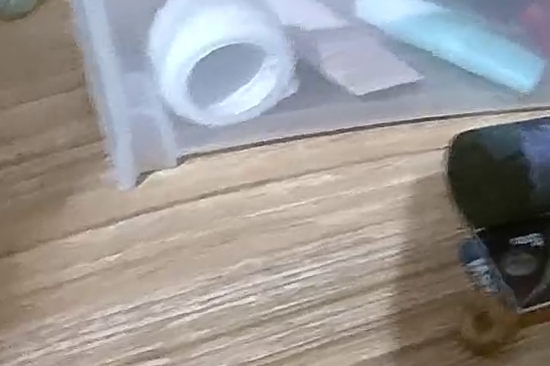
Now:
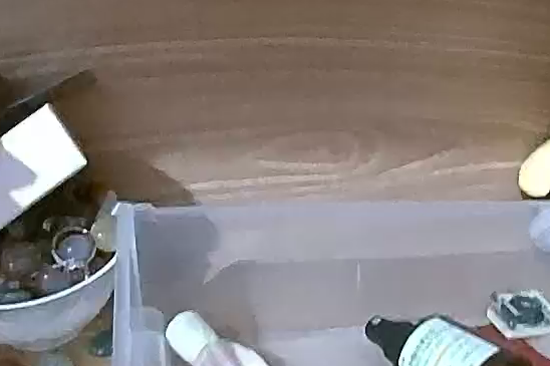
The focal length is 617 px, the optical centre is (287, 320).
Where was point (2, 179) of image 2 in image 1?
out of view
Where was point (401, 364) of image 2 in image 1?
out of view
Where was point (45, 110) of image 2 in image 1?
out of view
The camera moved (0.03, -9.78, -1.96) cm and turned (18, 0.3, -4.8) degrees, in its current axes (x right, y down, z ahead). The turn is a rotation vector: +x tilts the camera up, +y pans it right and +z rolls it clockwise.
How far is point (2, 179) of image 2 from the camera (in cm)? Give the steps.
Match in image 1: out of view, so can't triangulate
Depth: about 24.5 cm
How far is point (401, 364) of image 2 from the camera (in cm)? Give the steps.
Match in image 1: out of view, so can't triangulate
Depth: about 26.7 cm
